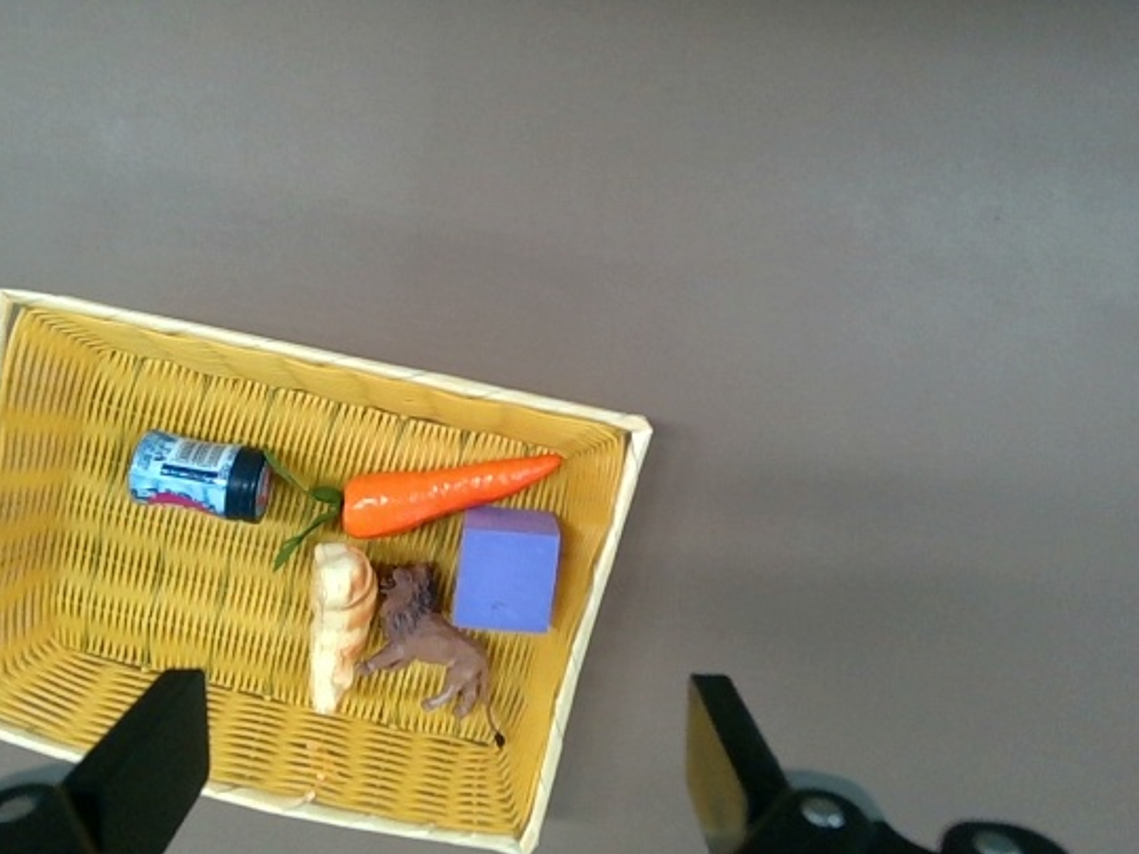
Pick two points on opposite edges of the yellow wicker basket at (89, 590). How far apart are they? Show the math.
Physical span ~ 28.7 cm
Edge pixels: (232, 801), (325, 354)
Span in the image = sqrt((325 - 232)**2 + (801 - 354)**2) = 457 px
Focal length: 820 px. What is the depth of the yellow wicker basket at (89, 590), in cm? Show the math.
Depth = focal length * physical span / span in the image = 820 * 28.7 / 457 = 51.5 cm
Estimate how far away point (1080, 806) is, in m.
0.578
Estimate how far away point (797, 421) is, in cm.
54.6
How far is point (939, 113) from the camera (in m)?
0.521
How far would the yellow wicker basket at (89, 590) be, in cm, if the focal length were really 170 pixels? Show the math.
Depth = focal length * physical span / span in the image = 170 * 28.7 / 457 = 10.7 cm
